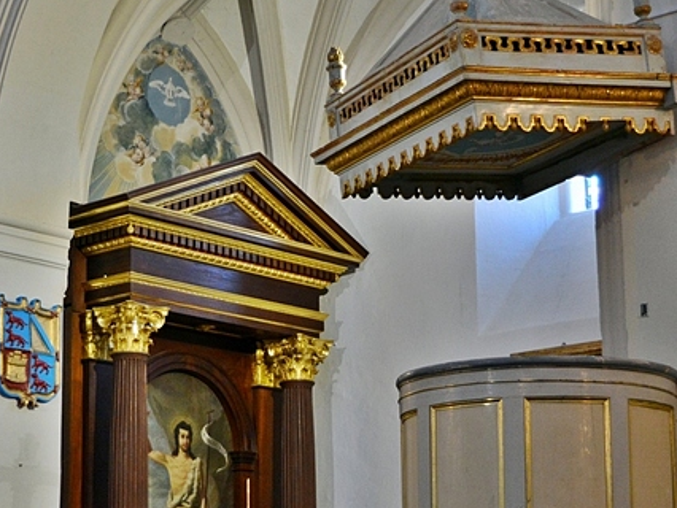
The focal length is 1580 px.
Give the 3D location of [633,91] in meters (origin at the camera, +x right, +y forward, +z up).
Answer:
(1.06, 5.75, 0.59)

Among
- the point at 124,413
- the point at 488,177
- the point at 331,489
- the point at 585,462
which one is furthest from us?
the point at 331,489

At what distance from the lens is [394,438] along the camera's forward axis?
1173cm

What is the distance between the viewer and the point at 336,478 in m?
12.0

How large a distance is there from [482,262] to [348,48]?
2.28 meters

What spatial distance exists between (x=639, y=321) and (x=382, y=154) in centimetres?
118

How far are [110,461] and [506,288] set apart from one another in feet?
10.2

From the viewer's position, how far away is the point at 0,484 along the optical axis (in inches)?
341

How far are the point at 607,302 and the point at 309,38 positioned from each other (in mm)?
6935

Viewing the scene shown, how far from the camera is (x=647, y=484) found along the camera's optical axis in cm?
545

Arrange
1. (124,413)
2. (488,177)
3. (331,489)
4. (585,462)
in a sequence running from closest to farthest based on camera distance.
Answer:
(585,462), (488,177), (124,413), (331,489)

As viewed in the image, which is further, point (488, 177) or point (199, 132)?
point (199, 132)

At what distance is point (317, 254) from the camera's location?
11.6 meters

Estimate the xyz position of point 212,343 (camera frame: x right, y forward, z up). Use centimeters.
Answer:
(-92, 1146, -65)

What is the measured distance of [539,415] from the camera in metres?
5.35

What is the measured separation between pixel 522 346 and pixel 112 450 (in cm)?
295

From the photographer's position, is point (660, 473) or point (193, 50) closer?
point (660, 473)

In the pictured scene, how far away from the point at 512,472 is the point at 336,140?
5.59 feet

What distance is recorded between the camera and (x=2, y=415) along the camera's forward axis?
879 centimetres

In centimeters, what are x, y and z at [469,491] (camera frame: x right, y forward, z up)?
(45, 541, -82)

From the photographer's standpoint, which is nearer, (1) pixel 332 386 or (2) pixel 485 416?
(2) pixel 485 416

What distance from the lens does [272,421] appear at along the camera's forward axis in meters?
11.6

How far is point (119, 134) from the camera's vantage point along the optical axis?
11.6 m
